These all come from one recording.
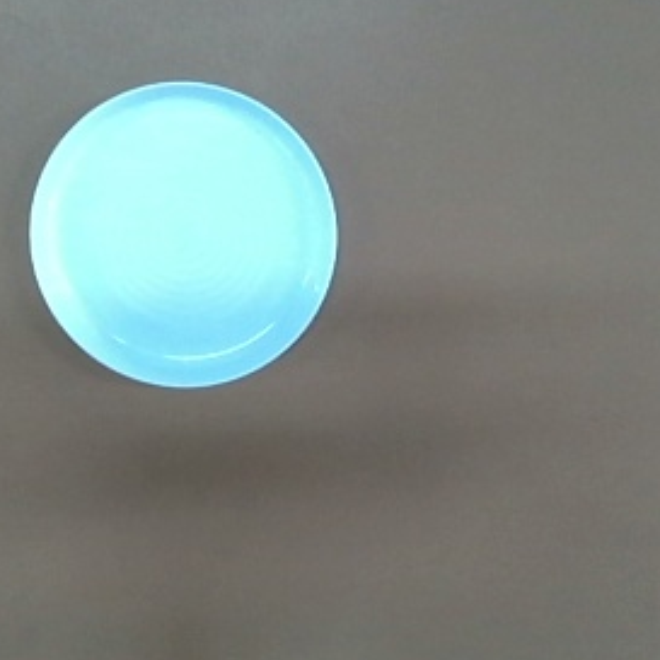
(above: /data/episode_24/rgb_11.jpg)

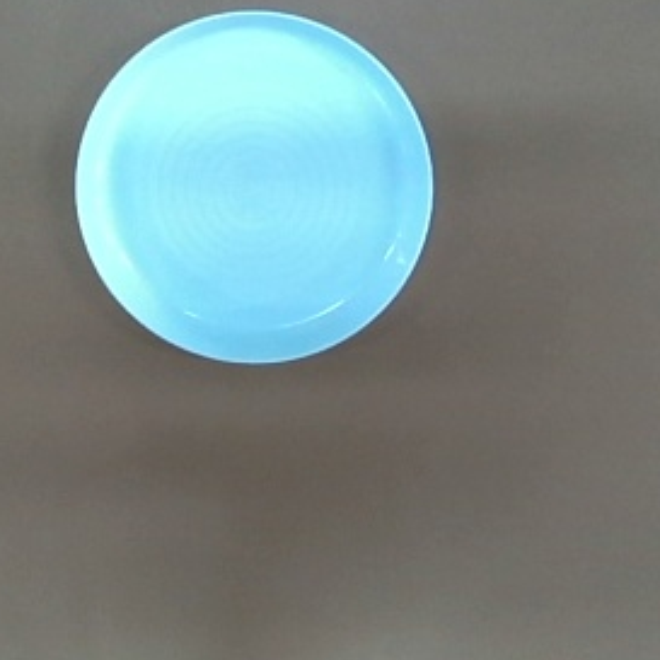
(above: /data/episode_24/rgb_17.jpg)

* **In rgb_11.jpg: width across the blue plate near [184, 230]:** 0.185 metres
